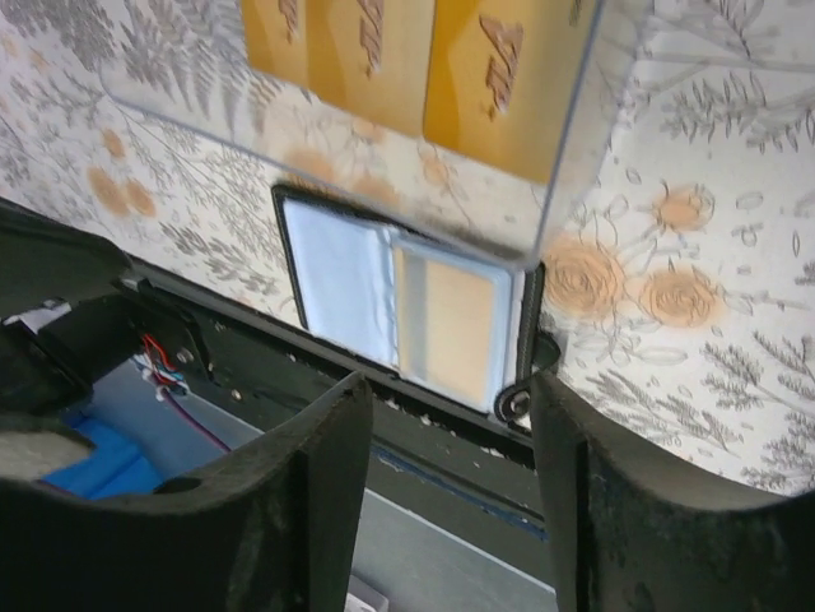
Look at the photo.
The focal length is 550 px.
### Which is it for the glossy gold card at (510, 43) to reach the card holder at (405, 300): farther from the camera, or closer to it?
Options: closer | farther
farther

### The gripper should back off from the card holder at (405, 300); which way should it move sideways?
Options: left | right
right

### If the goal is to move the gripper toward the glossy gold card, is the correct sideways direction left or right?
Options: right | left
right

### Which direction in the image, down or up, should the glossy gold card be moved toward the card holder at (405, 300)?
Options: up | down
down

